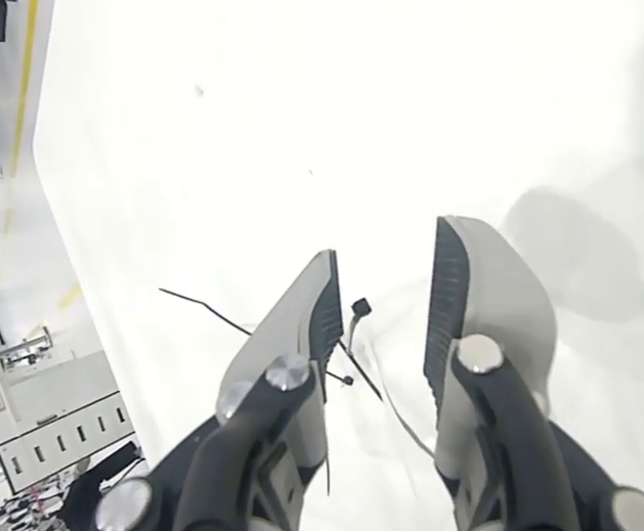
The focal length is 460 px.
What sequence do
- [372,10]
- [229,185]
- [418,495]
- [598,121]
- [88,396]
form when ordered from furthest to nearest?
[88,396] > [229,185] > [418,495] > [372,10] > [598,121]

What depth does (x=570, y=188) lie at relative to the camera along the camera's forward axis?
123 mm

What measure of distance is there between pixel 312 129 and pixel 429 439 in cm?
14.9

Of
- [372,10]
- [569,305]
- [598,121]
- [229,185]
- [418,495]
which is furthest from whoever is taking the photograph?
[229,185]

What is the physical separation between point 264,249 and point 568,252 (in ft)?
0.580

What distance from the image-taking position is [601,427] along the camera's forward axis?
0.445 feet

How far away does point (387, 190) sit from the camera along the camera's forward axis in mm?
181

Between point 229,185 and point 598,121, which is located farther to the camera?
point 229,185

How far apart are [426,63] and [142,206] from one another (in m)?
0.324

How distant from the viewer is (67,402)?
9.977ft

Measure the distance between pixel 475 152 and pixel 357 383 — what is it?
13.6cm

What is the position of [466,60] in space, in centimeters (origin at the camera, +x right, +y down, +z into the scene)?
(4.7, -6.5, 13.8)

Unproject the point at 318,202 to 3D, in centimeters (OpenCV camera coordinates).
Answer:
(0.1, -3.1, 21.8)

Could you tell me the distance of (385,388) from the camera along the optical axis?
21.8 cm

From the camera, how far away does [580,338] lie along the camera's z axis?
133 millimetres

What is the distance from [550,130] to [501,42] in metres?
0.031

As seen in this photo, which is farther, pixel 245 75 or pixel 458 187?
pixel 245 75

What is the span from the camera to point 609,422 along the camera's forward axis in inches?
5.25

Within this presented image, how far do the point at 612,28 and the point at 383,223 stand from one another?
0.345ft

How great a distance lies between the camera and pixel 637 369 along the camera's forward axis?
0.122 metres

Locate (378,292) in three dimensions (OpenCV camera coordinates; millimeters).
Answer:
(27, 11, 202)

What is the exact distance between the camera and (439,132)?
0.504 feet

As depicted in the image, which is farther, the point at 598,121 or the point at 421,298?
the point at 421,298
